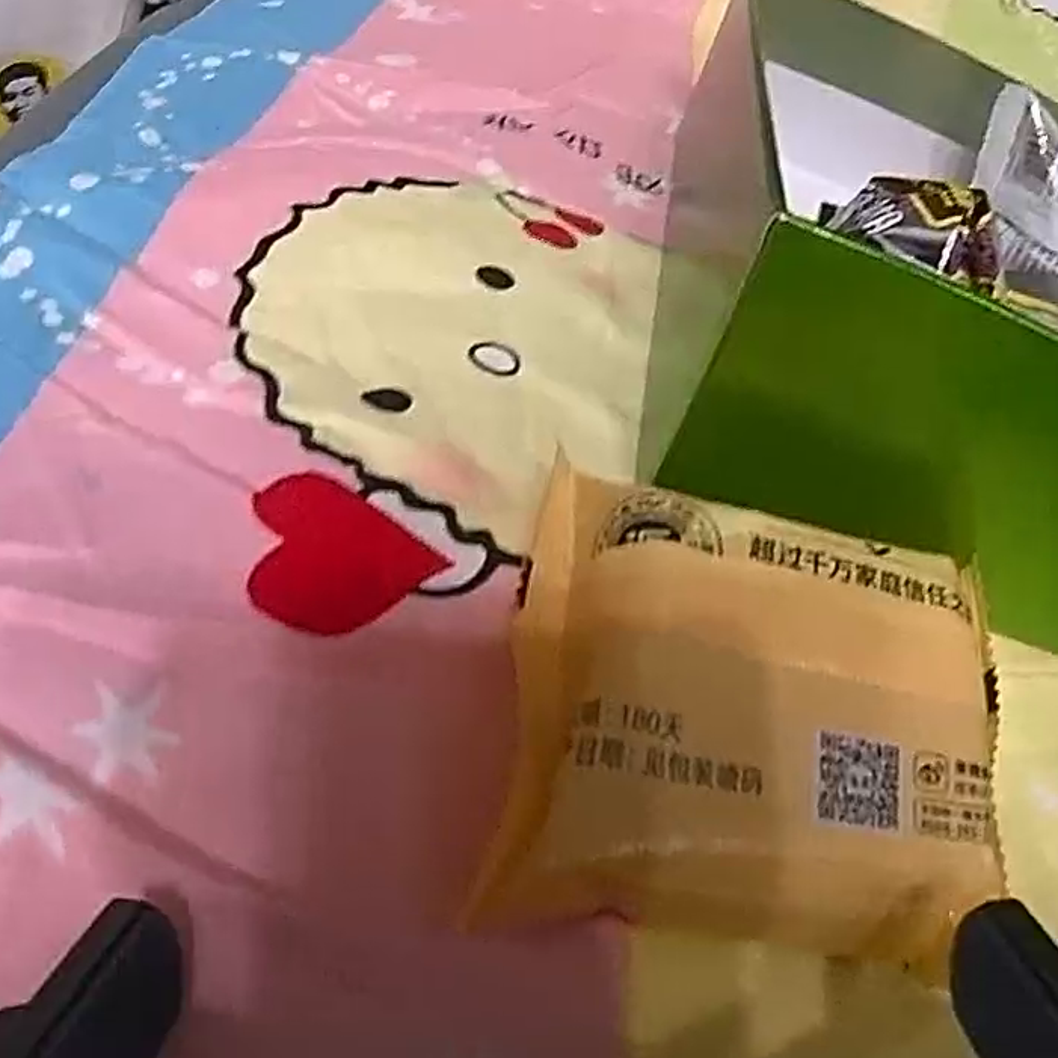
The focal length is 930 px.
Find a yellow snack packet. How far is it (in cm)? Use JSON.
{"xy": [749, 747], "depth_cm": 12.8}
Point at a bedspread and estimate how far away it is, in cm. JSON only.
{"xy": [213, 624], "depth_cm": 12.9}
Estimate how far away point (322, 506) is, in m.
0.15
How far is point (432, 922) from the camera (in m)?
0.12
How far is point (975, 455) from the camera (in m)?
0.15
